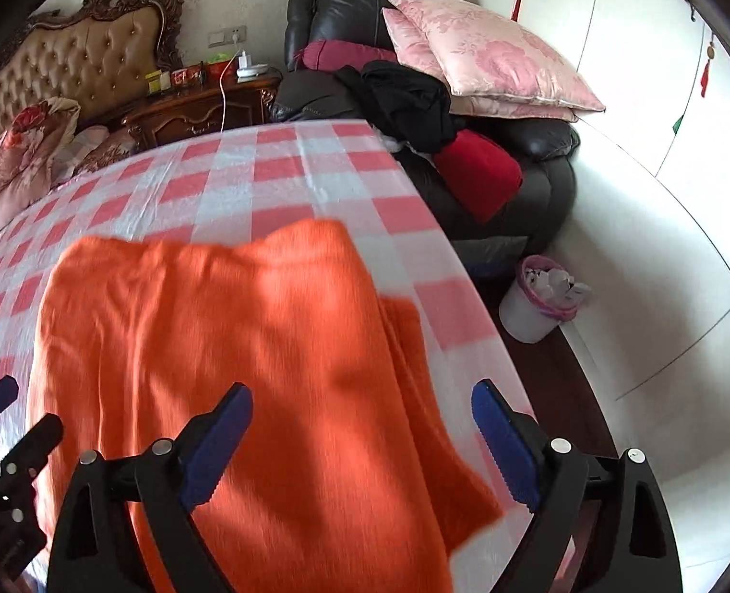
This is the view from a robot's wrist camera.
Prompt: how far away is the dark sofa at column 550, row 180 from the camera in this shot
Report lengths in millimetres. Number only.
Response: 686

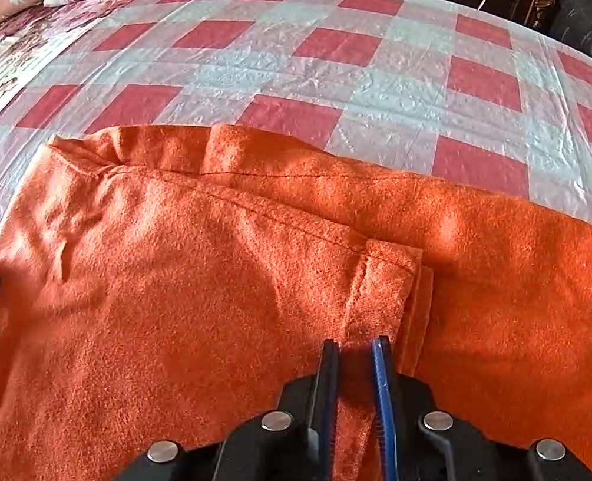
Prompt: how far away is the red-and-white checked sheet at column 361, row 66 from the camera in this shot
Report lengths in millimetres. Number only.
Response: 233

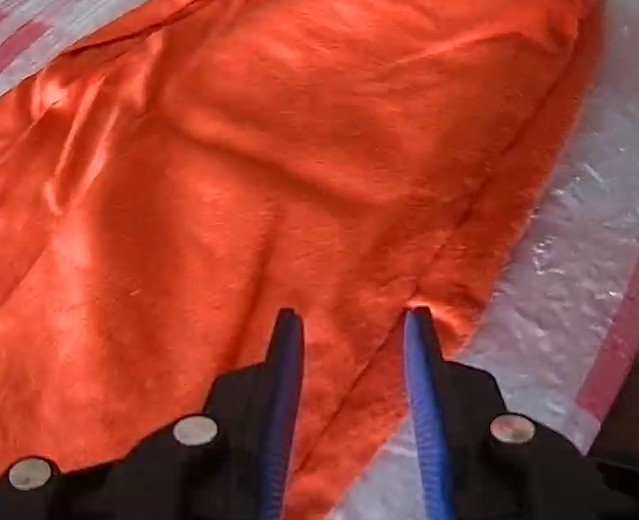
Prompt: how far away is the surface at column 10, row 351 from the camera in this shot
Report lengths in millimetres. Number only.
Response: 151

